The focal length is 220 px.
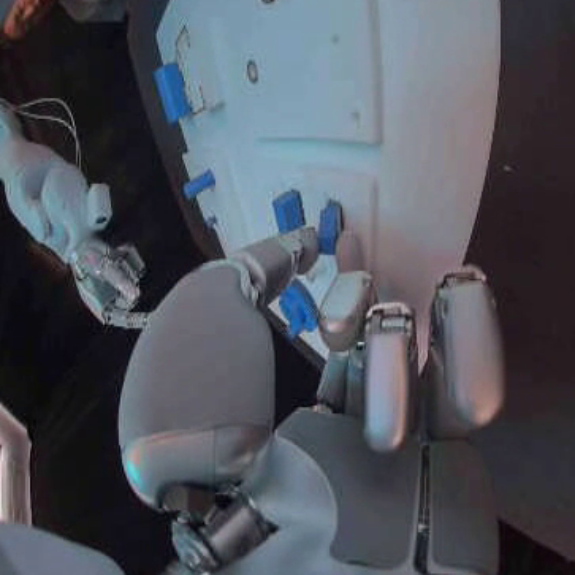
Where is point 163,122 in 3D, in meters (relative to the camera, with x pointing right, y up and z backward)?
(-0.251, 0.259, -0.341)

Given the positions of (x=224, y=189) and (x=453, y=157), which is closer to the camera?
(x=453, y=157)

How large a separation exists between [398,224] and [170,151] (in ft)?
1.51

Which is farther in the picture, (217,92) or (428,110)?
(217,92)

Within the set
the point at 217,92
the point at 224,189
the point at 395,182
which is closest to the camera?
the point at 395,182

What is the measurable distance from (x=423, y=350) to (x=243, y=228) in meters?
0.23

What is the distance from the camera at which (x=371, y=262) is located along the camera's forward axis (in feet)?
0.42

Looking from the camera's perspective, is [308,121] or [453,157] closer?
[453,157]

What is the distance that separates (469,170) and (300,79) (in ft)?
0.31

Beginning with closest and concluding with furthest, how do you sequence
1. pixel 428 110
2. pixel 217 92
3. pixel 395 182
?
pixel 428 110
pixel 395 182
pixel 217 92

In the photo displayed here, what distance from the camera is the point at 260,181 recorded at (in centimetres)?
18.3

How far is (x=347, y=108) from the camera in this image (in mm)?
87

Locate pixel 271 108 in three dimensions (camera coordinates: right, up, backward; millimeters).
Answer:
(-12, 95, -124)

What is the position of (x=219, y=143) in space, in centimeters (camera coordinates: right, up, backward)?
(-7.6, 12.5, -20.8)

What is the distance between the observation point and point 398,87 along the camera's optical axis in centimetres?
7.0

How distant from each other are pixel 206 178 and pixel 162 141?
30.2 centimetres

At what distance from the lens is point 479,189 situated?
0.210ft

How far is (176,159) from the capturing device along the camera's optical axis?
14.52 inches

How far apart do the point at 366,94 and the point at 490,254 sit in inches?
3.29

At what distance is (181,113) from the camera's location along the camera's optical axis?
21.1cm

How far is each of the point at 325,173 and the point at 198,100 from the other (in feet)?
0.47

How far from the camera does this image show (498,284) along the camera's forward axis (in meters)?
0.07

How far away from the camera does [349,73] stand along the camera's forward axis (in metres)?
0.08
